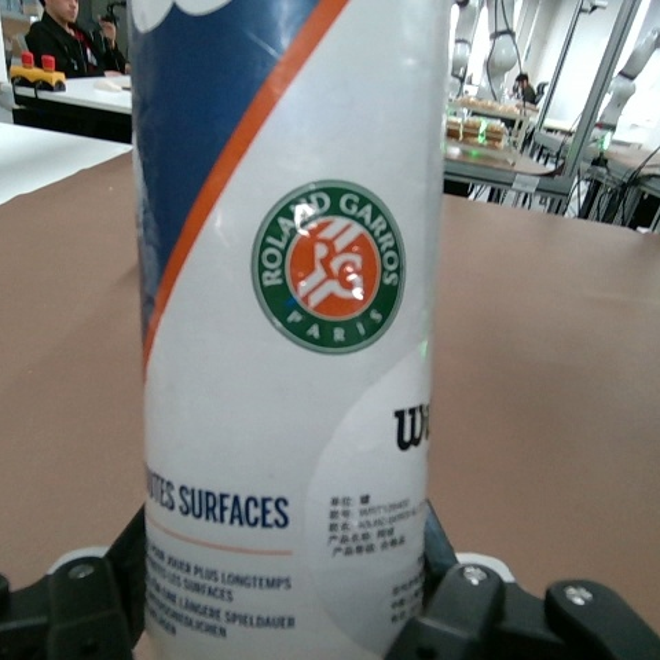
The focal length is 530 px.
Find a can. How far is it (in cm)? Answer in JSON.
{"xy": [289, 116], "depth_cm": 8.8}
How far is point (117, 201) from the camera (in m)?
0.795
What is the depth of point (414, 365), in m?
0.104
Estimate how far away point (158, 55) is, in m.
0.091
